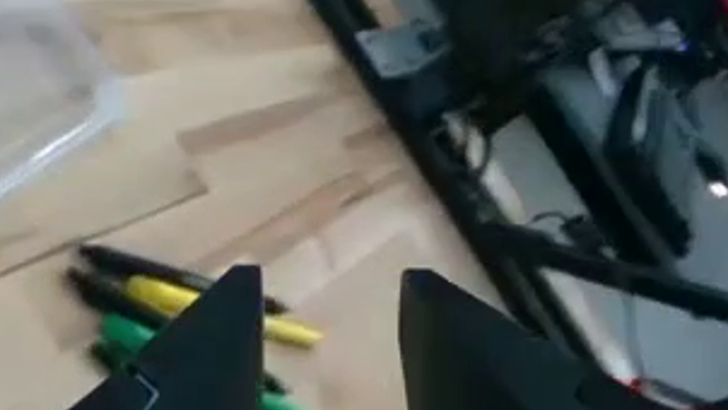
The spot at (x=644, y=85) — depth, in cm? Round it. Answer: 116 cm
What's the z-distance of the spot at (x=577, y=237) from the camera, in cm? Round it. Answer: 78 cm
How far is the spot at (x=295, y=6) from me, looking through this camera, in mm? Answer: 693 mm
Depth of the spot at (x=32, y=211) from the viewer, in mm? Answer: 365 mm
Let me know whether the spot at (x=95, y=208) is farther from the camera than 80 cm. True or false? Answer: false
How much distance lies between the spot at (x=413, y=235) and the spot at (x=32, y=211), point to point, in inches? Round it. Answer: 14 in
